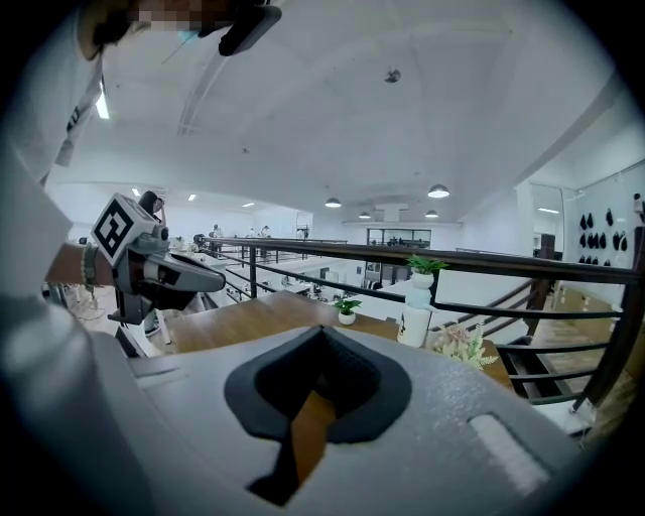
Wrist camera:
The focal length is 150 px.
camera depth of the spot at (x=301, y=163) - 3.75 m
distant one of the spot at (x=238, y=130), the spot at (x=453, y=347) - the spot at (x=238, y=130)
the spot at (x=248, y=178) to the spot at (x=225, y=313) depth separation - 2.95 m
